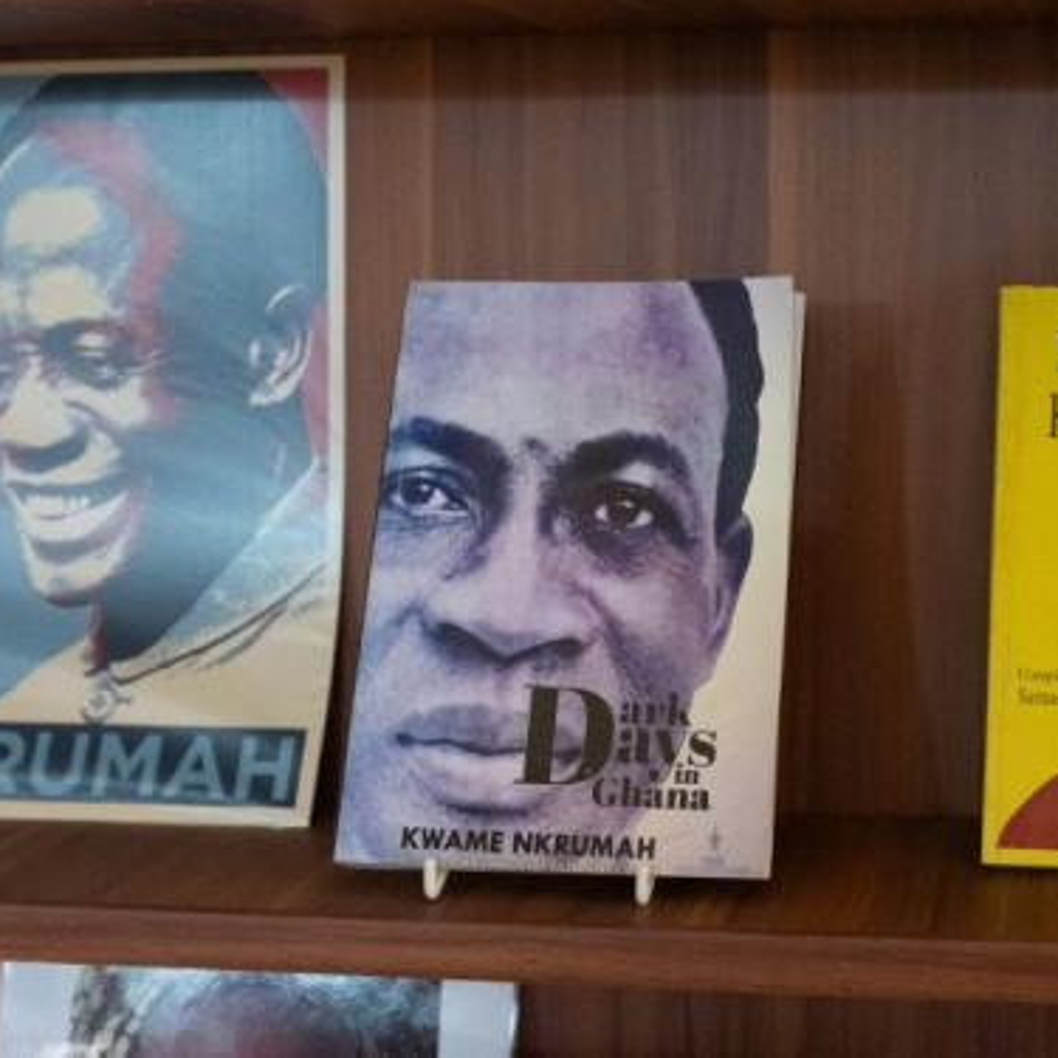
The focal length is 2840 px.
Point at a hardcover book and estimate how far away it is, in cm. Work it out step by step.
Position in the image: (579, 579)
Opposite edges: (529, 867), (624, 286)
Span in the image = √((624 − 529)² + (867 − 286)²) = 589 px
Physical span ≈ 21.4 cm
Distance = focal length × physical span / span in the image = 2840 × 21.4 / 589 = 103.2 cm
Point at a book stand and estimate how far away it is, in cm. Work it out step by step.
Position in the image: (441, 878)
Opposite edges: (421, 878), (655, 881)
Span in the image = √((655 − 421)² + (881 − 878)²) = 234 px
Physical span ≈ 8.2 cm
Distance = focal length × physical span / span in the image = 2840 × 8.2 / 234 = 99.5 cm
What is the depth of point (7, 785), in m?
1.11
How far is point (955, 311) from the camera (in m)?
1.10
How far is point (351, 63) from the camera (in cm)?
113.5
